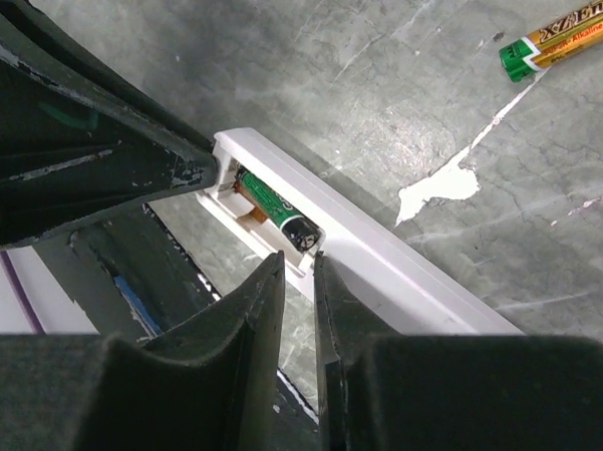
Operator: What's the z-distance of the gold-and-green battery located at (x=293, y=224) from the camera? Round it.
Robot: 15cm
